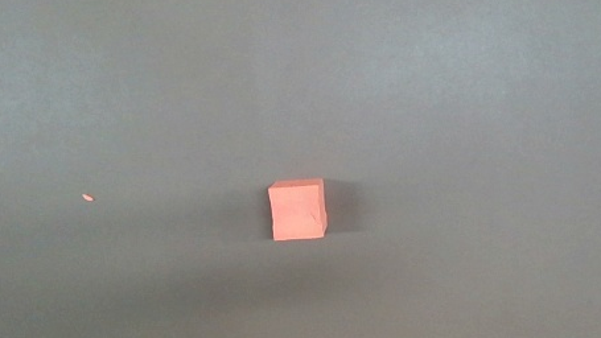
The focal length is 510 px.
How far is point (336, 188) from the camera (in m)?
0.652
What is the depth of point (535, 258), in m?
0.665
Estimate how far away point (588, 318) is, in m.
0.677
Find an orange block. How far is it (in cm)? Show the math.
Pixel: (297, 201)
Opposite edges: (272, 211), (324, 207)
Size in pixels = sqrt((324 - 272)**2 + (211 - 207)**2) = 52 px
Physical size ~ 6.0 cm
Distance = focal length * physical size / size in pixels = 510 * 6.0 / 52 = 58.8 cm
